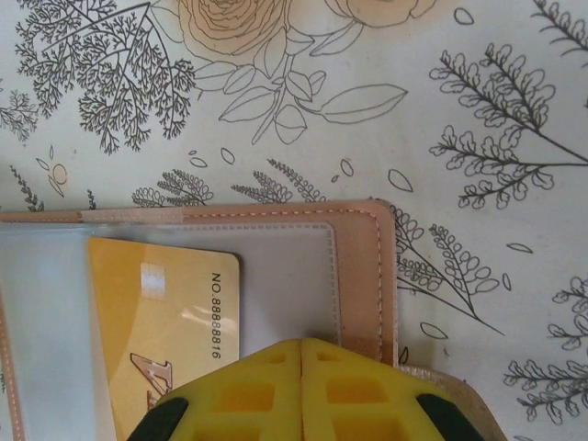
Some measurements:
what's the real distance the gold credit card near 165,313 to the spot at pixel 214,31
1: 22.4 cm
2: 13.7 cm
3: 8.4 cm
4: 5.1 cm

3

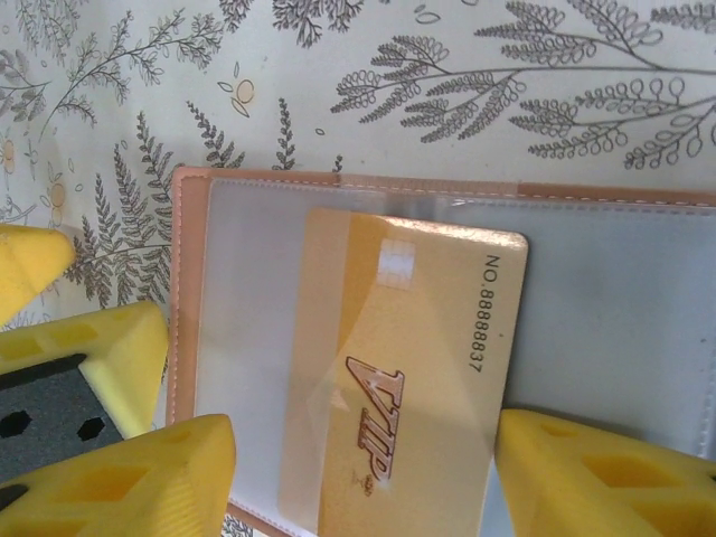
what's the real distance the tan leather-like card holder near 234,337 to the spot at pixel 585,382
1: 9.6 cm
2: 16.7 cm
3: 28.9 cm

1

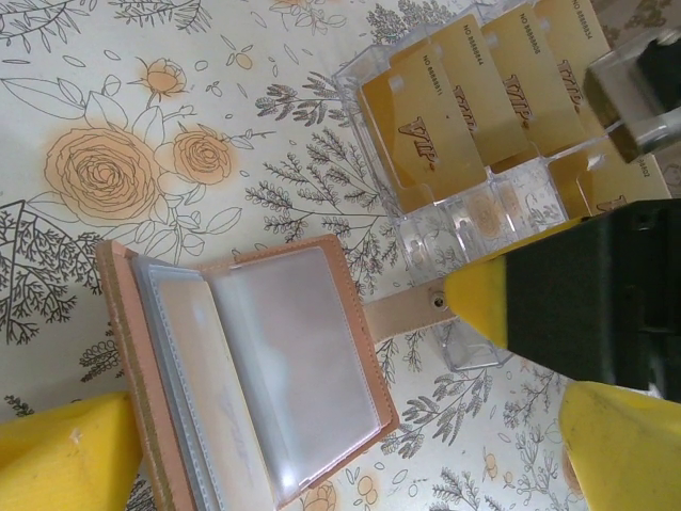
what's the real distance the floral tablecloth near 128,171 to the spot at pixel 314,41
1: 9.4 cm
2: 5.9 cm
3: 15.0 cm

3

